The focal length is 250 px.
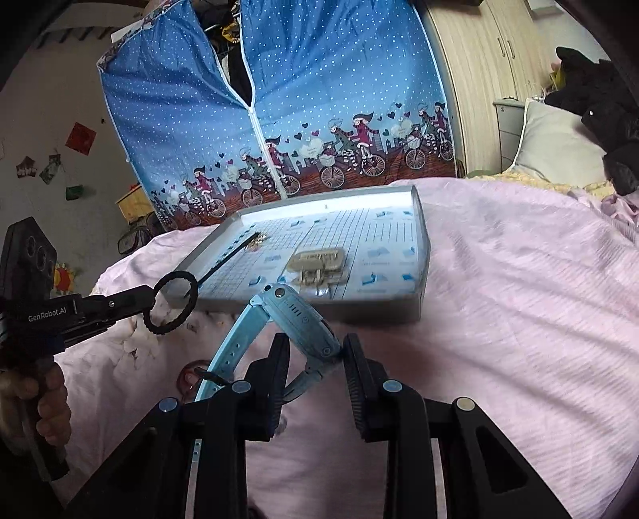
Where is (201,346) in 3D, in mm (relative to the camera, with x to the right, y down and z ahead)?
(-132, 79, 255)

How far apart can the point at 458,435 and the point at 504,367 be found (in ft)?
0.38

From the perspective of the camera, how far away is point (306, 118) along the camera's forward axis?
0.79 m

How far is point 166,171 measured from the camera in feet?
3.16

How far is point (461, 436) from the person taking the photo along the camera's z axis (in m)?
0.05

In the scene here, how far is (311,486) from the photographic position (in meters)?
0.11

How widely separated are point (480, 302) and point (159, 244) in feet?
2.12

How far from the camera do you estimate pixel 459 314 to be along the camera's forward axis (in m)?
0.18

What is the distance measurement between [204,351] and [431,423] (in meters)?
0.25

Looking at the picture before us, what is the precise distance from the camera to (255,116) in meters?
0.80

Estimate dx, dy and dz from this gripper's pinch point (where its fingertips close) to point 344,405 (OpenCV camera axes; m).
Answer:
(0.019, 0.054, 0.028)

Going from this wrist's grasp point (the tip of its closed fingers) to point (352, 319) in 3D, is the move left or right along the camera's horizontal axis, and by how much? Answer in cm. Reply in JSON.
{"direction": "right", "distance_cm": 3.0}

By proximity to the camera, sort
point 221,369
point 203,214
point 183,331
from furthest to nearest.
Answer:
point 203,214
point 183,331
point 221,369

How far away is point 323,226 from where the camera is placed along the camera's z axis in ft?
1.22

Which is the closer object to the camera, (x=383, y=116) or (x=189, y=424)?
(x=189, y=424)

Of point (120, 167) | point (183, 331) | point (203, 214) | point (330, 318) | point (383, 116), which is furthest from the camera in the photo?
point (120, 167)

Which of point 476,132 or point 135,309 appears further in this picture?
point 476,132

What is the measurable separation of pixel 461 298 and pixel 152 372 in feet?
1.14

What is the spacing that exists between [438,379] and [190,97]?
4.010 feet

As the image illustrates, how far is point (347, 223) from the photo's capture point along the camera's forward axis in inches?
14.18

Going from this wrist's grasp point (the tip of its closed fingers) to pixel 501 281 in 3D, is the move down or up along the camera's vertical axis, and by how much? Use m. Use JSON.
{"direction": "up", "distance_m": 0.033}

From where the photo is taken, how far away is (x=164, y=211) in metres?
1.13

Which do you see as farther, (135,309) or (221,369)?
(135,309)

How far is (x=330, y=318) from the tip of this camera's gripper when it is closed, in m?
0.08

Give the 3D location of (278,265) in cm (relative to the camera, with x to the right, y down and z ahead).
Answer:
(-4.9, -1.7, 32.6)

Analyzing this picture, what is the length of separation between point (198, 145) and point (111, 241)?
1369 mm

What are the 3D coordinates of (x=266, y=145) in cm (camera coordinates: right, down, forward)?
(-19.4, -53.2, 86.5)
